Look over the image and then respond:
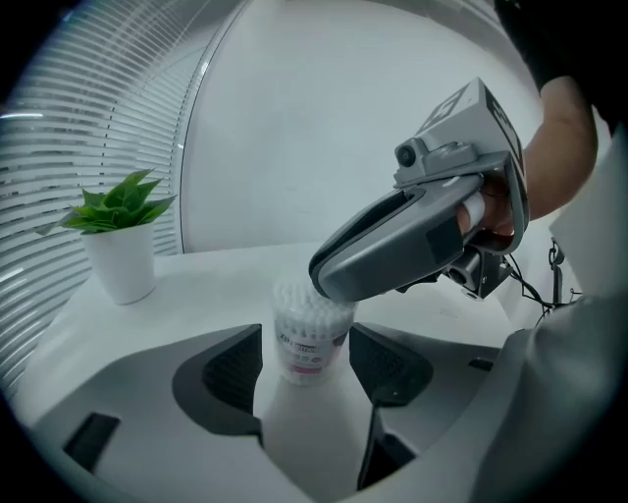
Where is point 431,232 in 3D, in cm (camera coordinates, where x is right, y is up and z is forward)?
(6.0, 0.9, 6.3)

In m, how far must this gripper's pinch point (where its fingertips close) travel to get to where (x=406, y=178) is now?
0.15

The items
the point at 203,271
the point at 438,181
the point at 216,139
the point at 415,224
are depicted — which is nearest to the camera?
the point at 415,224

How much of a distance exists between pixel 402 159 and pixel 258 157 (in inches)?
25.00

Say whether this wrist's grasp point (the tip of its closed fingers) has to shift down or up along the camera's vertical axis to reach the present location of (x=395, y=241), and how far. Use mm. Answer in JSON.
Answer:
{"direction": "up", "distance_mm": 58}

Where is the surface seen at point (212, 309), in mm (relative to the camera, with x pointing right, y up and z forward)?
(-134, -79, 168)

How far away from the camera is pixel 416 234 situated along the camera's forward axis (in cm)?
6.5

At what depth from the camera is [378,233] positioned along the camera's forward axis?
81mm

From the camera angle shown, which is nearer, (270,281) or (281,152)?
(270,281)

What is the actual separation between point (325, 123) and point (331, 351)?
789mm

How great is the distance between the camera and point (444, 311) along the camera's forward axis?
0.21m

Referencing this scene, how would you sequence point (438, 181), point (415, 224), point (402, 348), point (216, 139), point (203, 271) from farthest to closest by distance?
point (216, 139) > point (203, 271) > point (438, 181) > point (415, 224) > point (402, 348)

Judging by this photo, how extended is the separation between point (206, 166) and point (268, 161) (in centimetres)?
25.8

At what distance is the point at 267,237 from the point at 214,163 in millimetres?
393

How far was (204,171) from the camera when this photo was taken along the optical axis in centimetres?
45.4

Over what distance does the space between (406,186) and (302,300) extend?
0.14 meters

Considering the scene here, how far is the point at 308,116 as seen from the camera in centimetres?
53.4

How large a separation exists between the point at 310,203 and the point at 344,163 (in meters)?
0.24

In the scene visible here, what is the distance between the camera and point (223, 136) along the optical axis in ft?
1.54

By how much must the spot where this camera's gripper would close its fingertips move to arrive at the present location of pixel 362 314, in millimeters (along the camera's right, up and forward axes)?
(68, -45, 101)

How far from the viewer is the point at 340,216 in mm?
688

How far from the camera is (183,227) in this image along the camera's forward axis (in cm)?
43.8

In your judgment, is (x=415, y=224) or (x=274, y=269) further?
(x=274, y=269)

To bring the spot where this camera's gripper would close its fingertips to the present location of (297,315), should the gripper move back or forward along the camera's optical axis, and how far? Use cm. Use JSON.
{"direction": "back", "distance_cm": 3.6}

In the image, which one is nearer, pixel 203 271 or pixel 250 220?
pixel 203 271

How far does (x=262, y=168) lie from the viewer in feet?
1.91

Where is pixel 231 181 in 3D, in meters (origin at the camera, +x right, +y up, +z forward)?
(-0.353, 0.301, 0.557)
